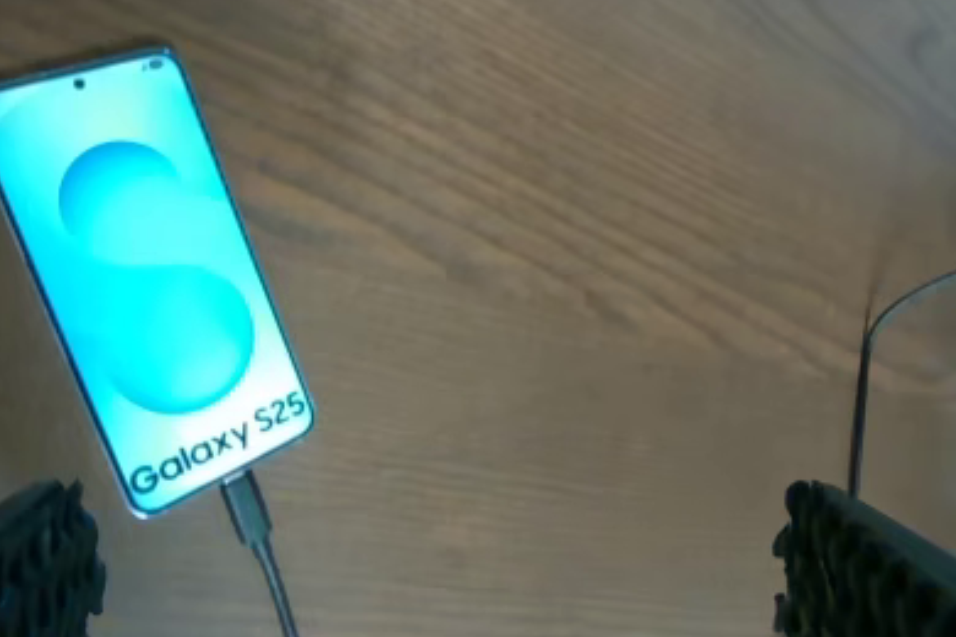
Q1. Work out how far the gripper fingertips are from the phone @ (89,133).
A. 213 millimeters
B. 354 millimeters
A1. A

